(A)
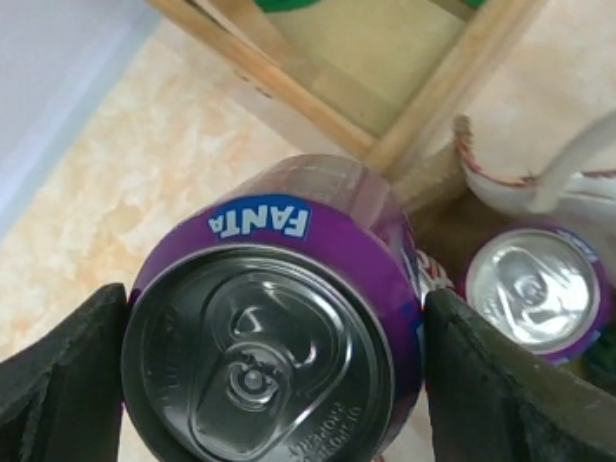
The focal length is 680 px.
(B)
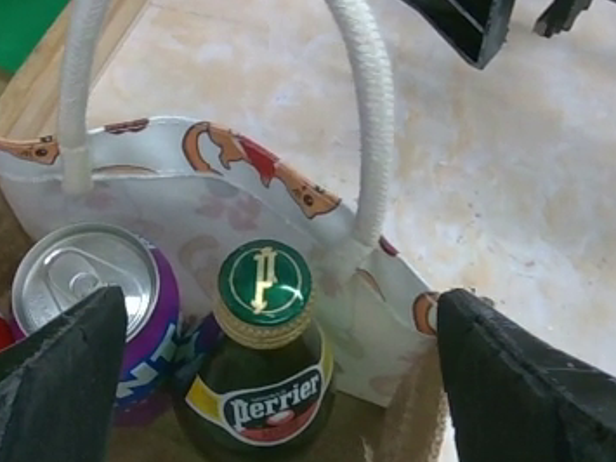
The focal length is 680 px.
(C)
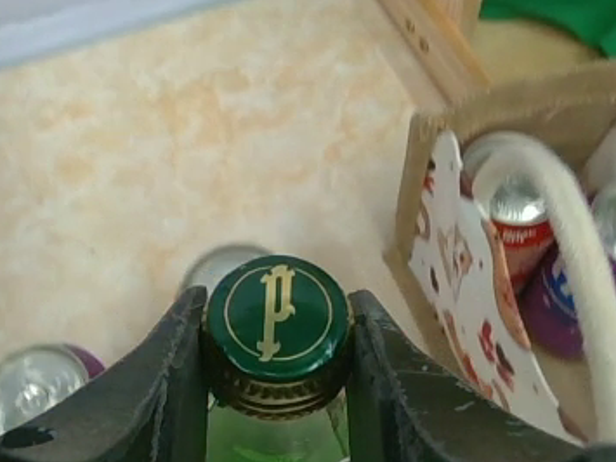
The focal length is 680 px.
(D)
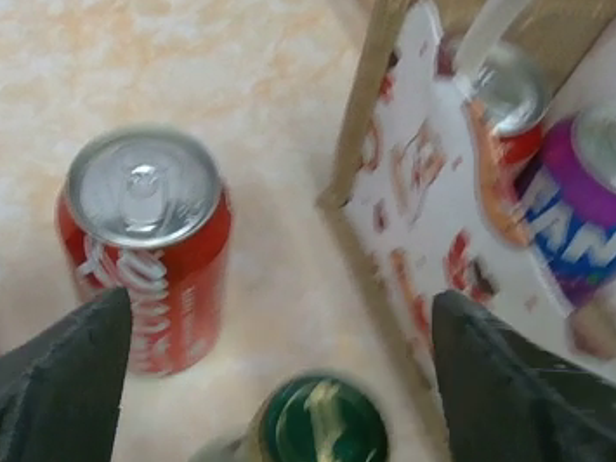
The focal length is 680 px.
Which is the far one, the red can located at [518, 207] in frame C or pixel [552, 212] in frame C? red can located at [518, 207] in frame C
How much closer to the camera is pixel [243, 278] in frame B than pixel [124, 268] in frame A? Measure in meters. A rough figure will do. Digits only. 0.32
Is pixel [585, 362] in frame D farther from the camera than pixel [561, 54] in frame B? No.
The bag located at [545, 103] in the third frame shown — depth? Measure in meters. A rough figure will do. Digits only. 0.35
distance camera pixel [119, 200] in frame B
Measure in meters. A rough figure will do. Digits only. 0.27
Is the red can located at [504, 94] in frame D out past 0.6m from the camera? No.
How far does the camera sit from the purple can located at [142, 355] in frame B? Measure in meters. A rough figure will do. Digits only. 0.25
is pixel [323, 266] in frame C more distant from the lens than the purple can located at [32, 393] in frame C Yes.
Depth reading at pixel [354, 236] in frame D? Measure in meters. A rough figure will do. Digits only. 0.37
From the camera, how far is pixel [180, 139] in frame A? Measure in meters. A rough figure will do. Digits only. 0.50
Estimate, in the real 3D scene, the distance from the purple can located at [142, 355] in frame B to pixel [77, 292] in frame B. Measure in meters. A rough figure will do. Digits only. 0.03
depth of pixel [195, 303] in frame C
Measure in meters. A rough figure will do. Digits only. 0.13
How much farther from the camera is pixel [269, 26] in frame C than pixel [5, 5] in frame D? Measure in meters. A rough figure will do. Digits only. 0.12
